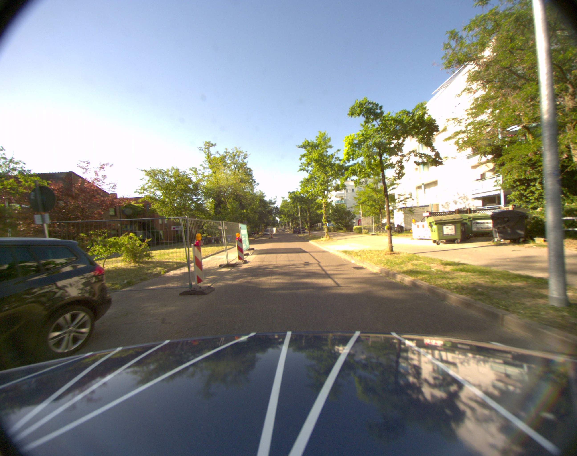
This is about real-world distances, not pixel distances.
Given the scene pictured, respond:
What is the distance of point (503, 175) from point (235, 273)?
44.1 ft

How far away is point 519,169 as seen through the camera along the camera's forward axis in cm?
930

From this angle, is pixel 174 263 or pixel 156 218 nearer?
pixel 174 263

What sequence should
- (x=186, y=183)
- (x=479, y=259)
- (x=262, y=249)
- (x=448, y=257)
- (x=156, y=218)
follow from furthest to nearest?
(x=156, y=218) → (x=186, y=183) → (x=262, y=249) → (x=448, y=257) → (x=479, y=259)

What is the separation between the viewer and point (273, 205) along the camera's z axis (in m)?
69.2

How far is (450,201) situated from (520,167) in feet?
55.0

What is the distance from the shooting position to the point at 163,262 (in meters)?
12.1

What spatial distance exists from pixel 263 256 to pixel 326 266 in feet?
15.2

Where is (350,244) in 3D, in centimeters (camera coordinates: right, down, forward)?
(466, 107, 1542)

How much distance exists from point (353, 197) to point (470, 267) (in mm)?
74576

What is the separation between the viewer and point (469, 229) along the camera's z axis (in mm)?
11103

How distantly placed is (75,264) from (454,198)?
29.2 metres

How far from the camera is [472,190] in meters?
19.5

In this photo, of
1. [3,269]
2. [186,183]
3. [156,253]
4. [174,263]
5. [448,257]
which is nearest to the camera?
[3,269]

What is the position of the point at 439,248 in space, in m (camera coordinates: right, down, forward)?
(7.27, 0.87, 9.86)

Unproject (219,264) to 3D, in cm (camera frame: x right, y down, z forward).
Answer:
(-368, 177, 1063)

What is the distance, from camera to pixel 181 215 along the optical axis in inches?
913

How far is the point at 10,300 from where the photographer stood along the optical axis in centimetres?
227

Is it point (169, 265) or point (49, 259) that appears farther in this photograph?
point (169, 265)

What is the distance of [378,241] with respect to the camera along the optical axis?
15.0m

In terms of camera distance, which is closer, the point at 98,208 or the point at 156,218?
the point at 98,208

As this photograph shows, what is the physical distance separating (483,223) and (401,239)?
454 cm

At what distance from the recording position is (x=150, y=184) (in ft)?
71.7
